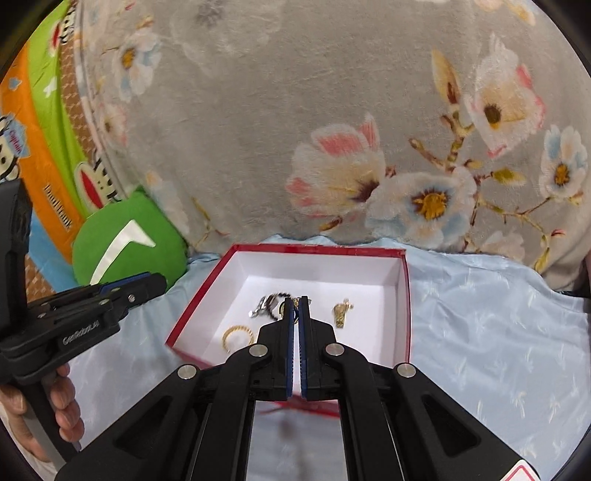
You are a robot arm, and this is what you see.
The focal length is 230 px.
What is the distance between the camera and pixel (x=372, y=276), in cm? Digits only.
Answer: 39.4
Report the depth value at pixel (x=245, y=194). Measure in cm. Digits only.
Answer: 44.0
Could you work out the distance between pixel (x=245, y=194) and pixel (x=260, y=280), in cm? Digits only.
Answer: 18.3
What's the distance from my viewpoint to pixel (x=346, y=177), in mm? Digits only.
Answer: 359
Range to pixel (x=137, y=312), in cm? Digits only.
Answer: 46.5
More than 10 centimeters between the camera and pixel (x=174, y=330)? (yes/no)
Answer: Yes.
